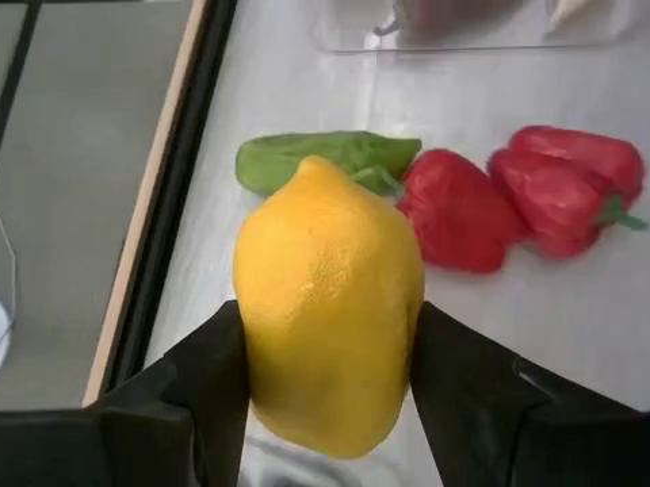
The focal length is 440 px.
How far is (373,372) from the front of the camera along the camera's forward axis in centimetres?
9.3

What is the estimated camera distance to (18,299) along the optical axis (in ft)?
4.500

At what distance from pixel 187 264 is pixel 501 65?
27.3 cm

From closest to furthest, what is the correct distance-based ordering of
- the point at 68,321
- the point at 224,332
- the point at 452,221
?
the point at 224,332 < the point at 452,221 < the point at 68,321

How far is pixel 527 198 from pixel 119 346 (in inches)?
11.84

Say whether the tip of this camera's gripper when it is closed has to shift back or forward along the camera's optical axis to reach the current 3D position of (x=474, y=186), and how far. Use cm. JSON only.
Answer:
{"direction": "forward", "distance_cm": 14.1}

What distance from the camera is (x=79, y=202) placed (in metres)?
1.385

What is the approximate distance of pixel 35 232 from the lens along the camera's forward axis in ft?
4.601

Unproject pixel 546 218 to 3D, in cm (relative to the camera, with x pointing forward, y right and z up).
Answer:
(24.9, 12.0, 1.4)

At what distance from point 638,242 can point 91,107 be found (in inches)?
62.73

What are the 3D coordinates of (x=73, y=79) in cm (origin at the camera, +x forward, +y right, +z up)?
(147.4, -88.7, 58.1)

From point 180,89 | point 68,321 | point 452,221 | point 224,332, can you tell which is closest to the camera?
point 224,332

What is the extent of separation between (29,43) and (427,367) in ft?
6.572

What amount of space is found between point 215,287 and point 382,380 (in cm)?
25.6

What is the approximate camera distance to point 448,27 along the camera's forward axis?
1.085 ft

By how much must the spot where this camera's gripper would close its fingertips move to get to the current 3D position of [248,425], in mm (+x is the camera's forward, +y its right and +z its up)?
(197, -56, -109)

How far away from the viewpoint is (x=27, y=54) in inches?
60.79

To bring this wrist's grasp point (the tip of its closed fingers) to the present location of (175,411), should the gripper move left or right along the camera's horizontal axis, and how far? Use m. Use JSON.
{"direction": "left", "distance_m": 0.020}

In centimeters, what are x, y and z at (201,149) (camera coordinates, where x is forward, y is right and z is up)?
(35.4, -10.3, 7.7)

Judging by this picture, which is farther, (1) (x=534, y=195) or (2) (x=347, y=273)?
(1) (x=534, y=195)

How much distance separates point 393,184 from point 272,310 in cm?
21.5

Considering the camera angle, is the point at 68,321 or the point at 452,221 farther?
the point at 68,321

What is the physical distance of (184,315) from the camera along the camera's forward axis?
33.2 cm

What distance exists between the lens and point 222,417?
0.073m

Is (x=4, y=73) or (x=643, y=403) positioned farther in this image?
(x=4, y=73)

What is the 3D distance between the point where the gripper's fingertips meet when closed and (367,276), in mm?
27

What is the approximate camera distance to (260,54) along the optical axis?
1.175 feet
